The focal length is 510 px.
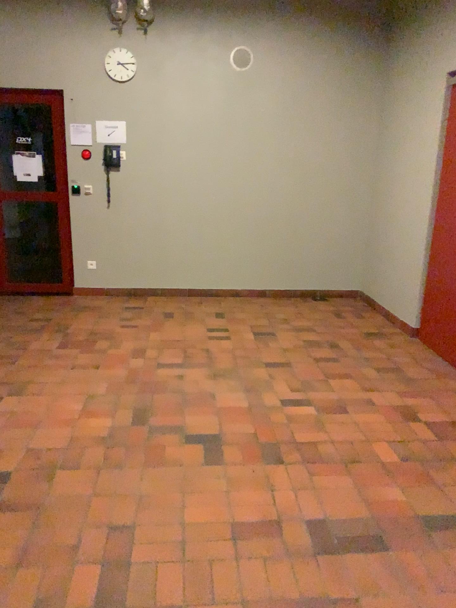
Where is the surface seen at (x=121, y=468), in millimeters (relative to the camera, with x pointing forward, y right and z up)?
(2477, -519, -836)

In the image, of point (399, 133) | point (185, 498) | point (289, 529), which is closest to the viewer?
point (289, 529)

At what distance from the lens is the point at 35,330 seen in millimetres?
4355

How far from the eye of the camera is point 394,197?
496 centimetres

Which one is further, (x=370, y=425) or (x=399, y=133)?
(x=399, y=133)

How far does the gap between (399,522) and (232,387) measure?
147cm

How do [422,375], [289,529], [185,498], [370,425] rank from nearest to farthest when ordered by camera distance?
[289,529], [185,498], [370,425], [422,375]

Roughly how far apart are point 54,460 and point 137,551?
78 cm

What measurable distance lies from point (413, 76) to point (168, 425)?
3.78 m

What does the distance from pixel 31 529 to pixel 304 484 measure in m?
1.21

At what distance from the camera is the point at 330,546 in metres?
2.01

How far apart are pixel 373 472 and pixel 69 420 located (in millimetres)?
1684

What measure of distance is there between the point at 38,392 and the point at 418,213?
3.36m

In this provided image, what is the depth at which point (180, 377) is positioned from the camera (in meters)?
3.53

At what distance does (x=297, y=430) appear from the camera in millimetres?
2881

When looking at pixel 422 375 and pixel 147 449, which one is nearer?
pixel 147 449

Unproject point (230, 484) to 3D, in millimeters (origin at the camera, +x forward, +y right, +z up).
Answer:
(2383, 16, -883)

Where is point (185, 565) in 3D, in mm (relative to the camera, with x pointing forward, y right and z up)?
(1892, -157, -1004)

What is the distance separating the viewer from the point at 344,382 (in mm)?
3523

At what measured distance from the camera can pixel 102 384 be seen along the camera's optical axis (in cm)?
336

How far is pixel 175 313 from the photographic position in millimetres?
4949

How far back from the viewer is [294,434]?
2830 millimetres

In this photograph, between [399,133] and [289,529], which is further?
[399,133]
